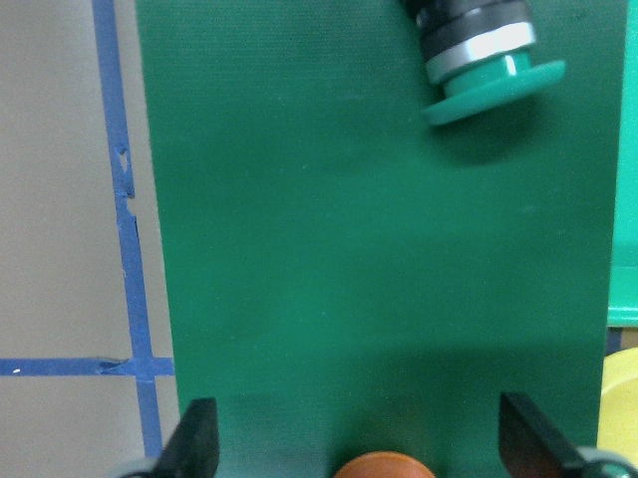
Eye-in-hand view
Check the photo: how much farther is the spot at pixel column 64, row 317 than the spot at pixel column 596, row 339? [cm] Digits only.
8.2

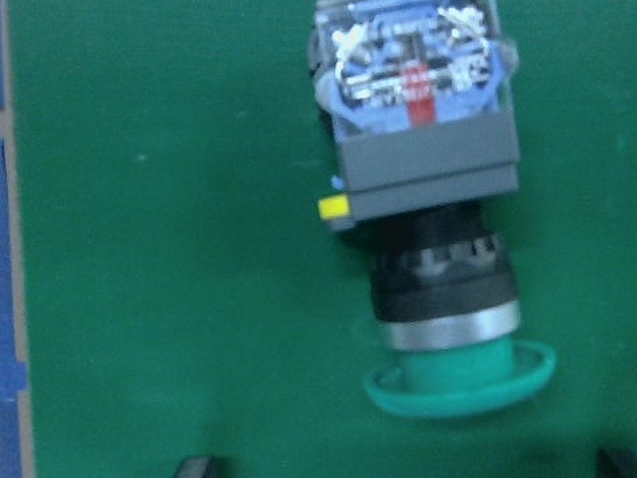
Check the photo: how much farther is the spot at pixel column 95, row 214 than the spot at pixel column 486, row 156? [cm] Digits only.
2.8

